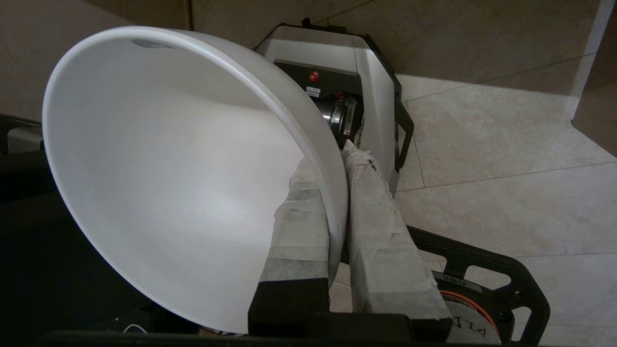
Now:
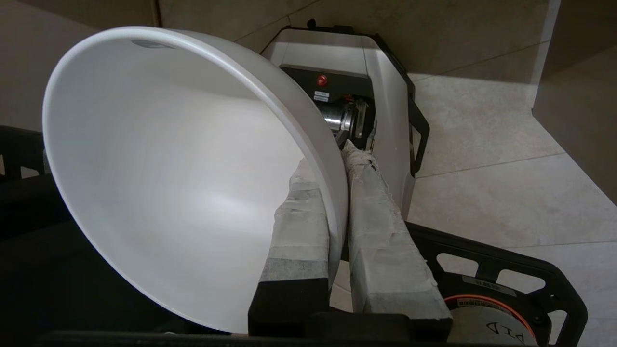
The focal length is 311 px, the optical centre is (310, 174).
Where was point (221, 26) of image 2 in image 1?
[256, 25]
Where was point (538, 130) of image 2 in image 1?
[574, 141]
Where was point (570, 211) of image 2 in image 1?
[600, 221]
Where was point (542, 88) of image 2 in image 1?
[585, 100]
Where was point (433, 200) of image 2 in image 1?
[461, 207]
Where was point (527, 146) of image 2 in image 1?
[561, 157]
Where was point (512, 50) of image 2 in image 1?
[554, 62]
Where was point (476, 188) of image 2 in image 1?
[507, 196]
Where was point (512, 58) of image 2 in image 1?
[553, 69]
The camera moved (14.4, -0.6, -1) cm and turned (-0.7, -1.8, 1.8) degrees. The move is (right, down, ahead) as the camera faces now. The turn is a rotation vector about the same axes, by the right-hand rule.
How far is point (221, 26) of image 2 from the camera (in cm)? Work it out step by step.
Same point in image 1: (256, 25)
Lens distortion: small
Corrected for the turn = (256, 25) rotated by (0.7, 1.8, -1.8) degrees = (261, 23)
Disparity in x = 261 - 221 = 40 px
Pixels from centre = 261 - 310 = -49 px
Depth = (focal length * move right - pixels from centre * move ahead) / disparity = (311 * 14.4 - (-49) * (-1)) / 40 = (4478.4 - 49) / 40 = 4429.4 / 40 = 110.7 cm
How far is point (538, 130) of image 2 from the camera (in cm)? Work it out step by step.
Same point in image 1: (574, 141)
Lens distortion: small
Corrected for the turn = (574, 141) rotated by (0.7, 1.8, -1.8) degrees = (590, 127)
Disparity in x = 590 - 538 = 52 px
Pixels from centre = 590 - 310 = 280 px
Depth = (focal length * move right - pixels from centre * move ahead) / disparity = (311 * 14.4 - 280 * (-1)) / 52 = (4478.4 - (-280)) / 52 = 4758.4 / 52 = 91.5 cm
